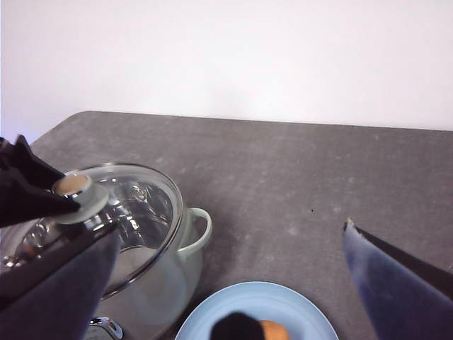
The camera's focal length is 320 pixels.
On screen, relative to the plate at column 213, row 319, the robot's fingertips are higher.
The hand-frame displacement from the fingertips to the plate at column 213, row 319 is 2.4 centimeters left, 26.1 centimeters down and 20.4 centimeters forward.
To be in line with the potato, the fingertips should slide 4.6 centimeters right.
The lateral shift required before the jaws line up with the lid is 15.3 centimeters left.
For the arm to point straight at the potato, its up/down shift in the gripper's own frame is 22.1 centimeters down.
